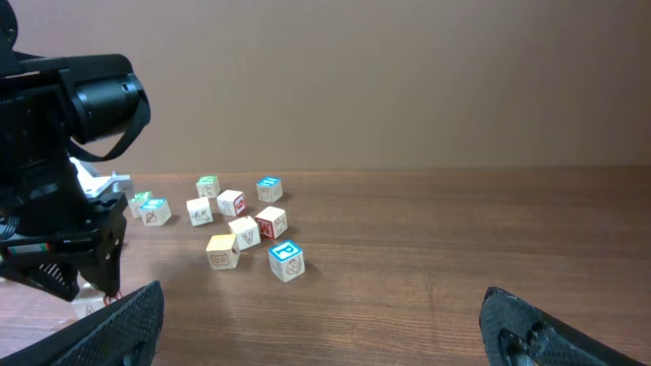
> Were the photo printed and hung upside down on a wall, which of the top cube at [270, 187] or the pale wooden cube at [222, 249] would be seen nearer the floor?
The top cube.
> A stop to keep the top cube at [270, 187] from being shoved away by the gripper should go on which side of the top cube at [270, 187], right or left, in the camera's view?
Left.
> Sweeping upward from the bottom border of the picture, would the pale wooden cube at [222, 249] be reached after the top cube at [270, 187]?
No.
